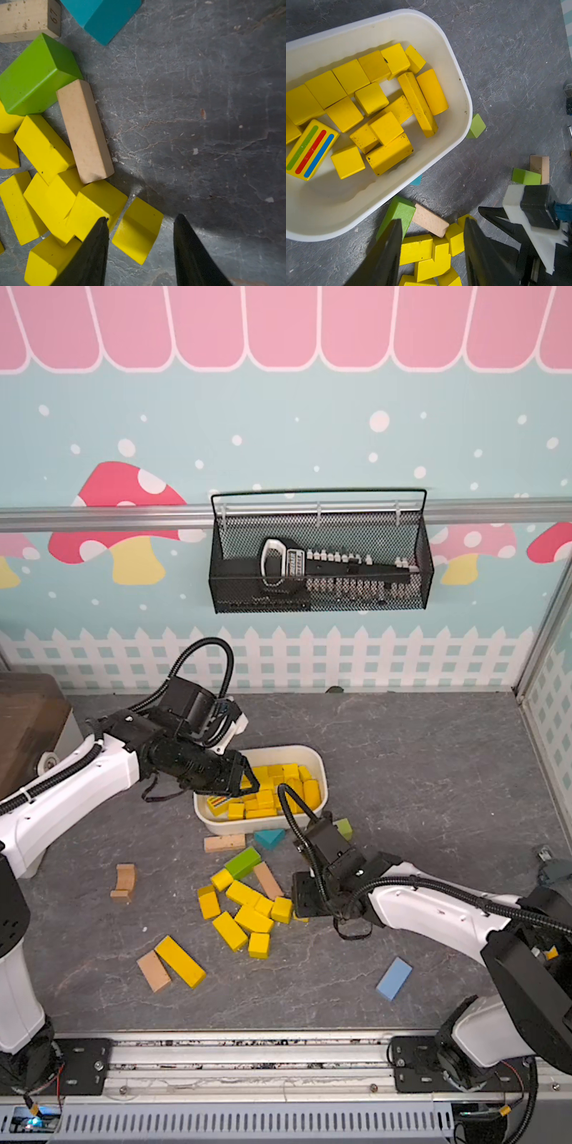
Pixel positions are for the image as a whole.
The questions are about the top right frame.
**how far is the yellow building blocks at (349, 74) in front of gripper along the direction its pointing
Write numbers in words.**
one hundred thirty-five millimetres

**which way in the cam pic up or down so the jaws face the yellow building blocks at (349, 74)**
up

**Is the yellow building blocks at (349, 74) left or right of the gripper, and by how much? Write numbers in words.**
left: ninety-six millimetres

